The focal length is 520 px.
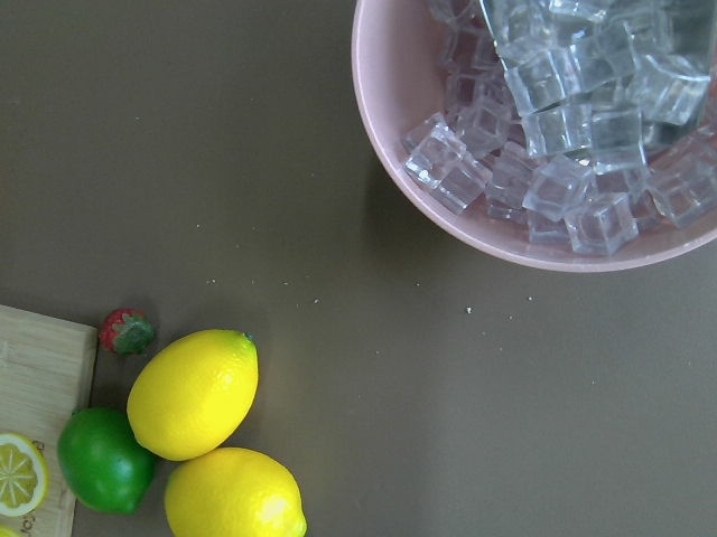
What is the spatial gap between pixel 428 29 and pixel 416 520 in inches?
11.95

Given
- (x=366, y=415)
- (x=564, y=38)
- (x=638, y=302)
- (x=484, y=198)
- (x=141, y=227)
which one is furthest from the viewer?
(x=141, y=227)

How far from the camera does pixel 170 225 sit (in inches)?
14.28

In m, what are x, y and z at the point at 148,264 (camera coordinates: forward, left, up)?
(0.366, 0.150, 0.002)

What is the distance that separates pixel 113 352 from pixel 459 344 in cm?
24.4

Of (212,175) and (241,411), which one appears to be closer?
(241,411)

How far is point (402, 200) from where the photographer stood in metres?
0.333

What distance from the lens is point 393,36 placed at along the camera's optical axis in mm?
268

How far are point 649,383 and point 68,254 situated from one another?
399mm

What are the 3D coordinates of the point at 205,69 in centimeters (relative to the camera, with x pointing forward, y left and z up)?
(35.5, 10.6, 13.5)

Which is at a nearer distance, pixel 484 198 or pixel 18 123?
pixel 484 198

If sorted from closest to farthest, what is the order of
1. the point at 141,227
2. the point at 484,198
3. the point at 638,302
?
the point at 484,198 → the point at 638,302 → the point at 141,227

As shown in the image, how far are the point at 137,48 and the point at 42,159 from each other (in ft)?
0.356

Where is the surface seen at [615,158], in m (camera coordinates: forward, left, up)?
(0.233, -0.115, 0.049)

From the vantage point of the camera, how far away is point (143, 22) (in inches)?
14.29

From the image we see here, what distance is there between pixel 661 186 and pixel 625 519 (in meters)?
0.207

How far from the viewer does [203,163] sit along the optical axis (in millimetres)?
357

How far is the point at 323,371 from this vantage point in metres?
0.345

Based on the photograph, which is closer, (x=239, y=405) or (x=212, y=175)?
(x=239, y=405)

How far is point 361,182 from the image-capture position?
33.8 centimetres

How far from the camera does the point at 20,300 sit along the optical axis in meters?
0.385

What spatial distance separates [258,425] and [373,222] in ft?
0.523

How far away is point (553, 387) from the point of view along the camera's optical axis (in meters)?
0.319
